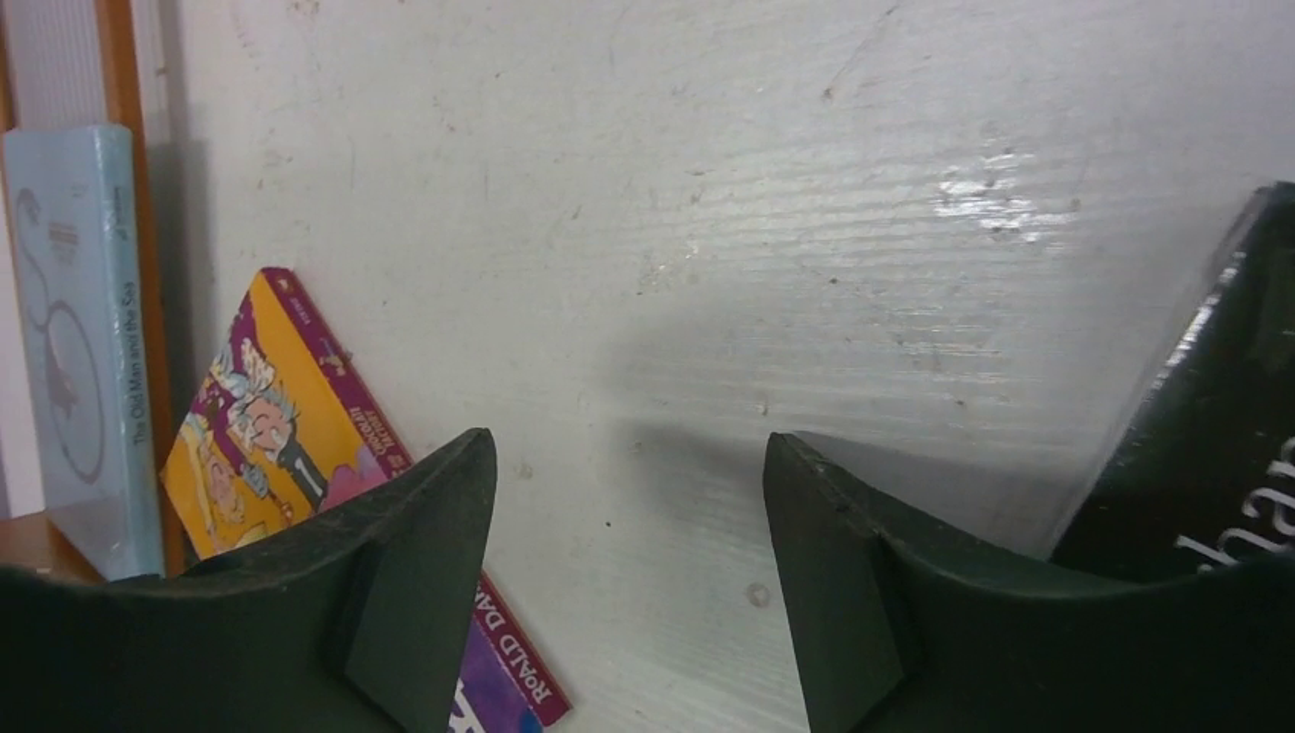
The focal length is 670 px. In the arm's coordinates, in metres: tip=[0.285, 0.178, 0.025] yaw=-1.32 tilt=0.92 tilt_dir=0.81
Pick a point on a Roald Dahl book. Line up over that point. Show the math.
Roald Dahl book: pixel (289, 446)
Going straight down, the gripper lands at: (679, 428)
Gap right in the image: about -0.165 m
Gap up in the image: about -0.026 m
Image right, in the arm's axes = (cos(yaw), sin(yaw)) = (cos(-1.32), sin(-1.32)) = (0.248, -0.969)
Image up, in the arm's axes = (-sin(yaw), cos(yaw)) = (0.969, 0.248)
Move = gap right * image right + gap up * image up = -0.165 * (0.248, -0.969) + (-0.026) * (0.969, 0.248) = (-0.066, 0.153) m
Target = tip + move = (0.285, 0.178) + (-0.066, 0.153) = (0.219, 0.331) m
Length of the move = sqrt((-0.066)^2 + 0.153^2) = 0.167 m
Lined up before the move (within 0.02 m)? 0.167 >= 0.02, so no
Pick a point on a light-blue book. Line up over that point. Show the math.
Light-blue book: pixel (69, 174)
Going straight down, the gripper lands at: (679, 428)
Gap right in the image: about -0.290 m
Gap up in the image: about 0.082 m
Image right, in the arm's axes = (cos(yaw), sin(yaw)) = (cos(-1.32), sin(-1.32)) = (0.248, -0.969)
Image up, in the arm's axes = (-sin(yaw), cos(yaw)) = (0.969, 0.248)
Move = gap right * image right + gap up * image up = -0.290 * (0.248, -0.969) + 0.082 * (0.969, 0.248) = (0.008, 0.301) m
Target = tip + move = (0.285, 0.178) + (0.008, 0.301) = (0.293, 0.479) m
Length of the move = sqrt(0.008^2 + 0.301^2) = 0.301 m
Lined up before the move (within 0.02 m)? 0.301 >= 0.02, so no
